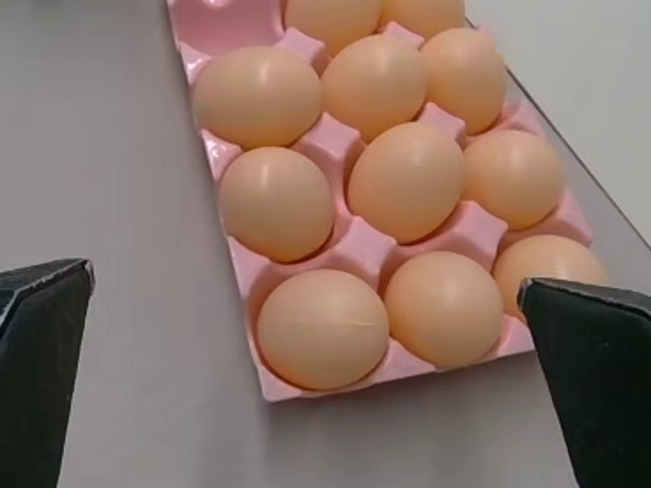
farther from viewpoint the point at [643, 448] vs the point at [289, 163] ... the point at [289, 163]
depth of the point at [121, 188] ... 271 mm
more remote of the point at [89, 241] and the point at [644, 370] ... the point at [89, 241]
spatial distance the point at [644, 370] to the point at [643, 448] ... 9 mm
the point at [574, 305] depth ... 93 mm
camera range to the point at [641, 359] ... 78 mm
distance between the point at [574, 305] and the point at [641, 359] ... 16 mm
